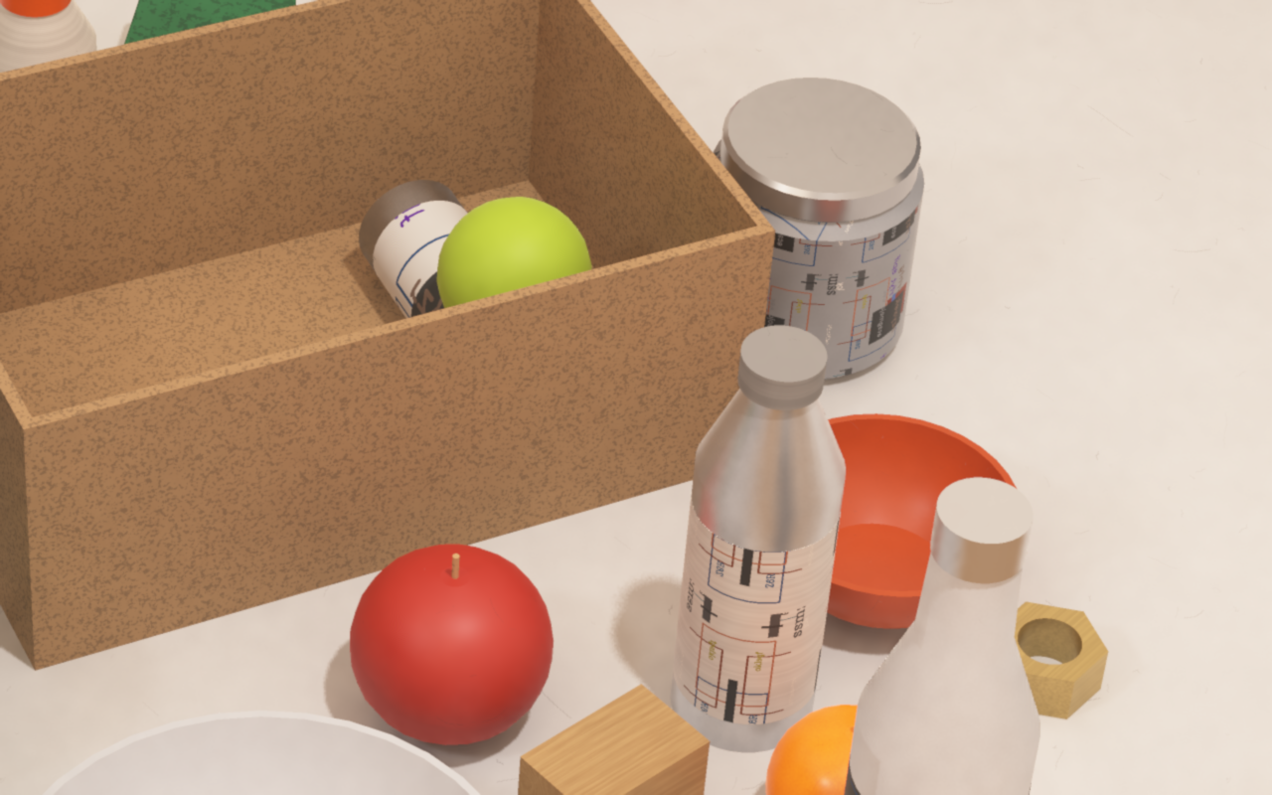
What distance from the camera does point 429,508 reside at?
58.66 inches

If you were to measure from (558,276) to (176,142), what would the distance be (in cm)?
18.5

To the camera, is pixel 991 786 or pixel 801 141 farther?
pixel 801 141

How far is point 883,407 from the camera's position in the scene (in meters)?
1.59

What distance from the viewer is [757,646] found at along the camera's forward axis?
4.604 feet

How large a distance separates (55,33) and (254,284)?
13.2 centimetres

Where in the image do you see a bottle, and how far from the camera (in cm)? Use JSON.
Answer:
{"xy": [759, 550], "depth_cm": 137.2}

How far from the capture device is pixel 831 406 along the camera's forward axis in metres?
1.59

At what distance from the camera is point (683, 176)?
1534mm

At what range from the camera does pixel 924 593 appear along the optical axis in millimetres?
1225

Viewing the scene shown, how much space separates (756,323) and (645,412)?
5.5cm

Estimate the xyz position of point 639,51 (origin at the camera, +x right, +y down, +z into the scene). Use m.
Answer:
(0.002, -0.157, 1.764)

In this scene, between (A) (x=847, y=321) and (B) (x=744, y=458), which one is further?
(A) (x=847, y=321)

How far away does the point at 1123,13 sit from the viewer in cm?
181.2

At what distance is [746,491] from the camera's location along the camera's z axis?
1.36m

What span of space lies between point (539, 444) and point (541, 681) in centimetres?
11.8

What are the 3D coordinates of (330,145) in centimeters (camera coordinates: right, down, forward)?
(-12.7, -10.5, 161.8)

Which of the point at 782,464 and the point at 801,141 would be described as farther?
the point at 801,141
